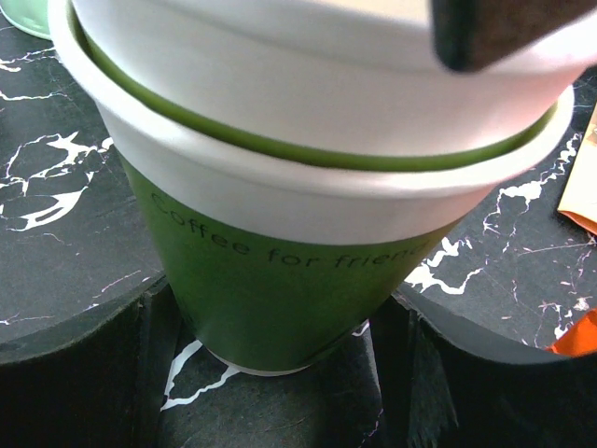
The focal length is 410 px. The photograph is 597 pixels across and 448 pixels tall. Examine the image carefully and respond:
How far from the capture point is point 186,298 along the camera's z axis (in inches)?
4.06

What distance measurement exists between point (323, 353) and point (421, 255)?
6.3 centimetres

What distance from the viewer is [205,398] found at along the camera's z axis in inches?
5.15

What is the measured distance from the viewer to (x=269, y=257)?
0.066 metres

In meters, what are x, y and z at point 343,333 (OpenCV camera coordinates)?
(0.012, 0.030, 0.110)

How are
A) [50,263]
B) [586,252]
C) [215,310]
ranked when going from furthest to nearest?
[586,252]
[50,263]
[215,310]

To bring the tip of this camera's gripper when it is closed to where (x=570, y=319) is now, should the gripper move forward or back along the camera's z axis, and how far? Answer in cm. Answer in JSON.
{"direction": "forward", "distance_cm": 2.4}

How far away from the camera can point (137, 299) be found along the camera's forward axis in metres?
0.107

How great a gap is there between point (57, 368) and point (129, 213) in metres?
0.117

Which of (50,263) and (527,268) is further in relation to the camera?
(527,268)

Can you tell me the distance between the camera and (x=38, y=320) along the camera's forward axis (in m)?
0.138

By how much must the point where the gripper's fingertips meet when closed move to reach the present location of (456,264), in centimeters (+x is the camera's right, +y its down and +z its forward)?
(8.0, -0.1, 3.3)

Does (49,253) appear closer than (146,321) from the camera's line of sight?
No

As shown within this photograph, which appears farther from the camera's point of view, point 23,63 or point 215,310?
point 23,63

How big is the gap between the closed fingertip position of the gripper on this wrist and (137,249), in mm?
57

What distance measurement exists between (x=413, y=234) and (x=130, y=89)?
45 mm

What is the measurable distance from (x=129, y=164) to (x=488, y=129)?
5.3 centimetres

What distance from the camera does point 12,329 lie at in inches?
5.29

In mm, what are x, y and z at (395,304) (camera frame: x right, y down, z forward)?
(25, 21, 104)

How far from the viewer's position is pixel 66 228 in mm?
162

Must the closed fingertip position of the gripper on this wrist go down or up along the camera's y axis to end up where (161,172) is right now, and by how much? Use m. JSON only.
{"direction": "up", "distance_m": 0.026}

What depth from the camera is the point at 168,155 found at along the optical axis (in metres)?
0.053

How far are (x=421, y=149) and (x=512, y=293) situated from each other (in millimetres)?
155

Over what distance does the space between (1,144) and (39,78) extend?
53mm

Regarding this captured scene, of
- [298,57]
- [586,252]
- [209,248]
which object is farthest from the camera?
[586,252]

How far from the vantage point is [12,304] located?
139 millimetres

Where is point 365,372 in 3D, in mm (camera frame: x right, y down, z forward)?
(24, 53, 144)
